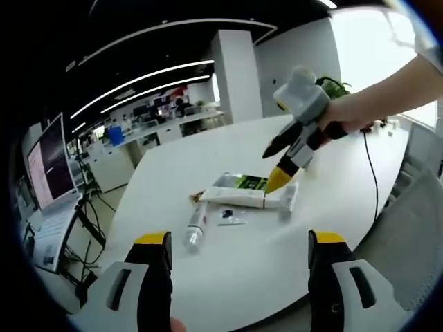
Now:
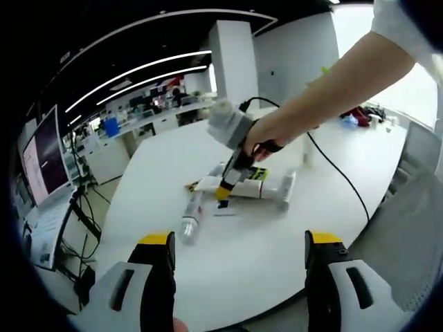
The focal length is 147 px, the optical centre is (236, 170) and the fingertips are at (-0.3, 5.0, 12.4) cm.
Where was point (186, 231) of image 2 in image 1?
[191, 239]
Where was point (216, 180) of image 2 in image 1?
[220, 190]
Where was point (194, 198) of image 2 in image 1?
[199, 208]
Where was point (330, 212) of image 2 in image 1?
[333, 219]
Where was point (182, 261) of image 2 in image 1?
[186, 269]
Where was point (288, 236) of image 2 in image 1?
[292, 243]
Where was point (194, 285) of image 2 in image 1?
[196, 292]
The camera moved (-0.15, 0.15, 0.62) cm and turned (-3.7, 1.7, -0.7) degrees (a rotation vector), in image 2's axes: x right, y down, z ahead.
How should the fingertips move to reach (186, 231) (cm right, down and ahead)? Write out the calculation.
Match in image 1: (191, 239)
Lens distortion: too large to triangulate
Depth: about 23.4 cm
Right of the camera: about -8.8 cm
Down from the camera: about 10.8 cm
Offset = (right, down, depth) - fingertips = (-8.8, 10.8, 23.4) - (-0.3, 5.0, 12.4) = (-8.5, 5.8, 11.0) cm
Between the fingers? no
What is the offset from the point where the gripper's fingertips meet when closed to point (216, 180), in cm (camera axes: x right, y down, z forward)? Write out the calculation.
Match in image 1: (220, 190)
Lens distortion: small
Corrected for the turn = (220, 190) rotated by (3.7, -1.7, 0.7) degrees = (216, 180)
Disparity in x = 216 - 216 = 0 px, too small to triangulate
Depth: about 34.9 cm
Right of the camera = (x - centre x) * depth / focal length = (216 - 236) * 34.9 / 147 = -4.7 cm
Down from the camera = (y - centre y) * depth / focal length = (180 - 170) * 34.9 / 147 = 2.4 cm
Offset = (right, down, depth) - fingertips = (-4.7, 2.4, 34.9) - (-0.3, 5.0, 12.4) = (-4.4, -2.6, 22.5) cm
Between the fingers? no
